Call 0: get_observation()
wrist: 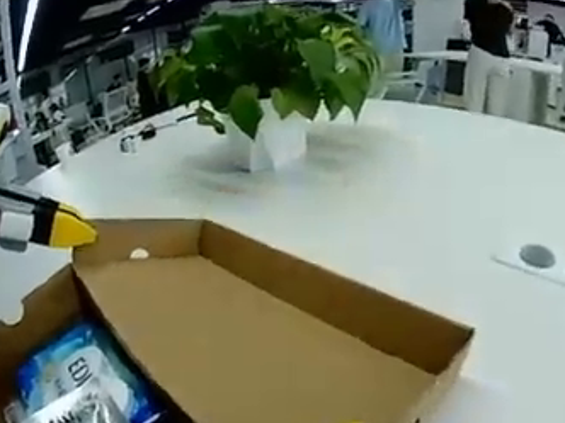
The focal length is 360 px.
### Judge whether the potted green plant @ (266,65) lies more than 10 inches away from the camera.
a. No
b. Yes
b

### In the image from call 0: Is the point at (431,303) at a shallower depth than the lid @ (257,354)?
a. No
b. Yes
a

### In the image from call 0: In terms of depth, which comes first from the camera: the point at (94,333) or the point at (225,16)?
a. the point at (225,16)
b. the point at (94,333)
b

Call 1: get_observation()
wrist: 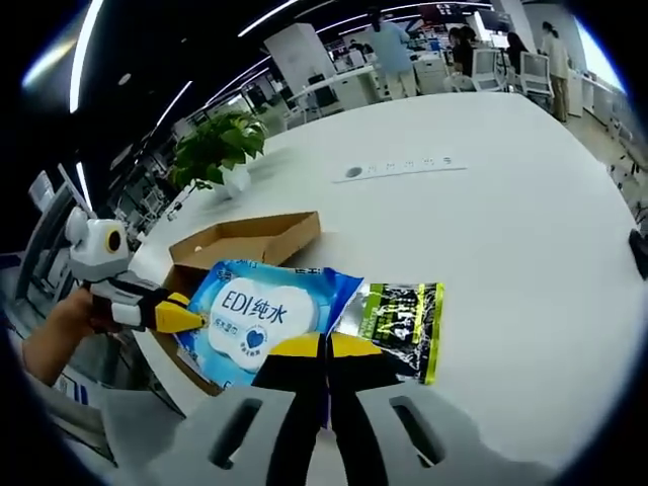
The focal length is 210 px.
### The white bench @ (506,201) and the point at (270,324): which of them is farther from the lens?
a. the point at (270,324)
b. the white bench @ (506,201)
b

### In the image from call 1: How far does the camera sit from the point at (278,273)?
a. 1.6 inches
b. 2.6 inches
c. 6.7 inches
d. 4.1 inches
c

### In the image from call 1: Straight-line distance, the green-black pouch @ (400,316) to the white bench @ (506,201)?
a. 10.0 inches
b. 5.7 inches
a

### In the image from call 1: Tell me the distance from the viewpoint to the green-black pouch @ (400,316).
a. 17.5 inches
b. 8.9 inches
b

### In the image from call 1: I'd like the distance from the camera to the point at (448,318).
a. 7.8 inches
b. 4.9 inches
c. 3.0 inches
a

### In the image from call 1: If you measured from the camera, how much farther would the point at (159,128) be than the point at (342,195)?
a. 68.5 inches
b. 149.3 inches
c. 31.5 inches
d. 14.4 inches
b

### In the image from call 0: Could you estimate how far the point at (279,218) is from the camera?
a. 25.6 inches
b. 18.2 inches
b

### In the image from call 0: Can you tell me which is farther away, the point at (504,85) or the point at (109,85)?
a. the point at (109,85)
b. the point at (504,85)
a

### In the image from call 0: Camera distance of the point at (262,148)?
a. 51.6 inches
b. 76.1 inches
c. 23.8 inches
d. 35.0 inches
c

